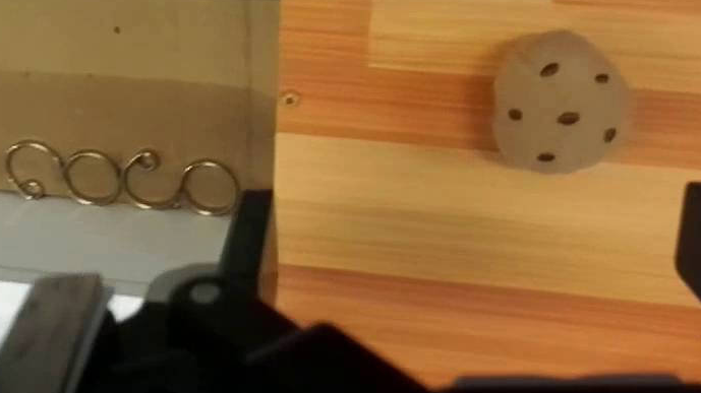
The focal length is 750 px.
[request] Would a 20mm slot accommodate the cookie widthwise?
[reply] no
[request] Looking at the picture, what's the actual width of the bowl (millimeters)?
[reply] The camera can't see the bowl from here.
